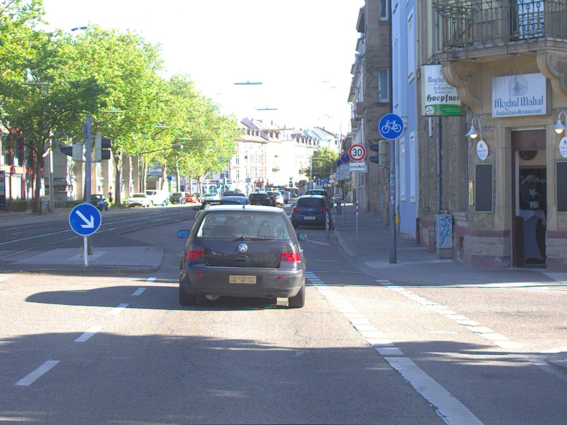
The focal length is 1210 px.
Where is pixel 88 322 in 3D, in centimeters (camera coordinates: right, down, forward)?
(-230, 129, 1427)

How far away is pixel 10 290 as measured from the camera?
1855 cm

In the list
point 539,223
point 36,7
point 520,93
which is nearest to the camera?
point 520,93

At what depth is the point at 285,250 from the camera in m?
15.4

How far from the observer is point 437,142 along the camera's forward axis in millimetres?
34908

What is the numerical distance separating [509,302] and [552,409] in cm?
915

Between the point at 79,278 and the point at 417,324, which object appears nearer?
the point at 417,324

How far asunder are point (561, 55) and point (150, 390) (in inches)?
578

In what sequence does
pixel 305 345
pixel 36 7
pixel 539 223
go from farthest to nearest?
pixel 36 7, pixel 539 223, pixel 305 345

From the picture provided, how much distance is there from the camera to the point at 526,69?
2381cm

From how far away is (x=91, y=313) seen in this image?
15.2 m

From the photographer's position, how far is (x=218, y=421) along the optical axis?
827cm

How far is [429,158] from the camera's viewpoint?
3647cm

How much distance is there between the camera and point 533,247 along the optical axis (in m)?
24.5

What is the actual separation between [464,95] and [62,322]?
43.5 ft

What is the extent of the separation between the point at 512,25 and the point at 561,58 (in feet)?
7.12

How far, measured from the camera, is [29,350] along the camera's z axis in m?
11.7

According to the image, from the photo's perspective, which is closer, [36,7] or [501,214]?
[501,214]

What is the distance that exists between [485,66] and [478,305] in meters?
8.14

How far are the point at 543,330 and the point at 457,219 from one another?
14229 millimetres

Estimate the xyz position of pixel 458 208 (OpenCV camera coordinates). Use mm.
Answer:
(4438, -113, 30893)

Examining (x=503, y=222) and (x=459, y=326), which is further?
(x=503, y=222)

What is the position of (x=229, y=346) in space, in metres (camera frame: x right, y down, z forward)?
(-0.55, 1.36, 12.33)
